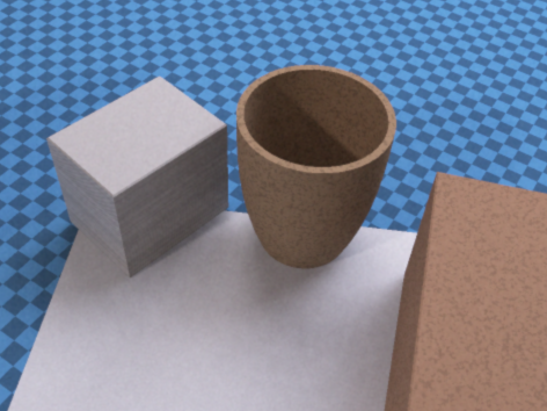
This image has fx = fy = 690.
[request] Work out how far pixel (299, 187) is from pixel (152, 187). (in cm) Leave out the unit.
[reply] 7
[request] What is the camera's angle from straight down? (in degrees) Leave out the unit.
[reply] 41
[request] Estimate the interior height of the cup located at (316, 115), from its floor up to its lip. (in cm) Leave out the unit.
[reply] 9
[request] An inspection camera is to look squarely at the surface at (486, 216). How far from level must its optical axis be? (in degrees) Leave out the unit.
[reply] 90
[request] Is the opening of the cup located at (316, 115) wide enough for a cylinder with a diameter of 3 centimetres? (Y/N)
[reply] Y
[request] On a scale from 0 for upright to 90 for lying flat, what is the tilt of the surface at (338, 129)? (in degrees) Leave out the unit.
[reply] 4
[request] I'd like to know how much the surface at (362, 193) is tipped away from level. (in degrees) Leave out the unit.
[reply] 88
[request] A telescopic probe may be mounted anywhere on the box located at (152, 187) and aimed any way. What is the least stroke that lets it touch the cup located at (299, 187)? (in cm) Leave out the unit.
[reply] 1
